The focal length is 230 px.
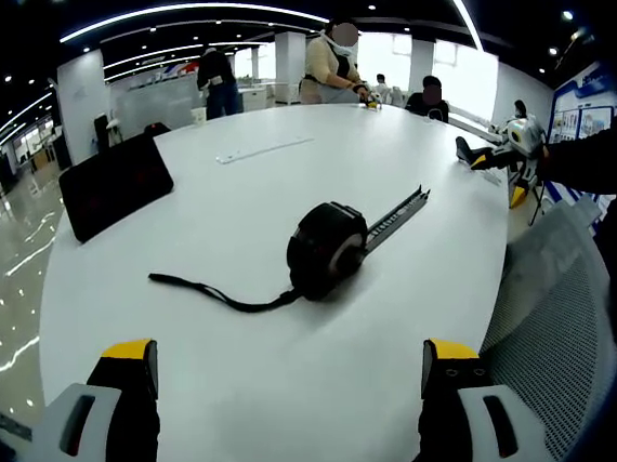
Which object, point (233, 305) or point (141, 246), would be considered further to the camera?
point (141, 246)

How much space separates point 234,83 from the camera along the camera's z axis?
2.29m

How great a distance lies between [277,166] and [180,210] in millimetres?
233

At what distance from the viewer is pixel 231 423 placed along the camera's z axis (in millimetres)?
126

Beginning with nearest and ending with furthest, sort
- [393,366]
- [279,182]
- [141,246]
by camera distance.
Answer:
[393,366] < [141,246] < [279,182]

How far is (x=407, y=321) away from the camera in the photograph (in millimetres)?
210

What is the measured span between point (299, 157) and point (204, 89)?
265.7cm

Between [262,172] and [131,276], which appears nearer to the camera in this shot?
[131,276]

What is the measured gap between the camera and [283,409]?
0.14 metres

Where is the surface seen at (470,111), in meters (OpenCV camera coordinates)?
(3.150, -2.308, 3.180)

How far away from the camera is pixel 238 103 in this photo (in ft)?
8.26

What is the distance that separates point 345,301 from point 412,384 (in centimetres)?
11.2

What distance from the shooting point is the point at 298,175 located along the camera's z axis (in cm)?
45.4

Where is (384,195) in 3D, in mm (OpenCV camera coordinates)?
(143, -67, 411)

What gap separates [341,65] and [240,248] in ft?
5.42

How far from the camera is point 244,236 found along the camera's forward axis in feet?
0.99

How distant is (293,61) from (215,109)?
377.0 cm

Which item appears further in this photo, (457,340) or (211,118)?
(211,118)

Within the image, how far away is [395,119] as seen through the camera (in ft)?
3.72

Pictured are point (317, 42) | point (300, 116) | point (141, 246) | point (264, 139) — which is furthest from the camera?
point (317, 42)

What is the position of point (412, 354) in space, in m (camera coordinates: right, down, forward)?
(0.102, 0.117, 0.182)

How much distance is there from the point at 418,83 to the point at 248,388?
5.41m

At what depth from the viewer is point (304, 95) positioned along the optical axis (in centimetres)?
151.7
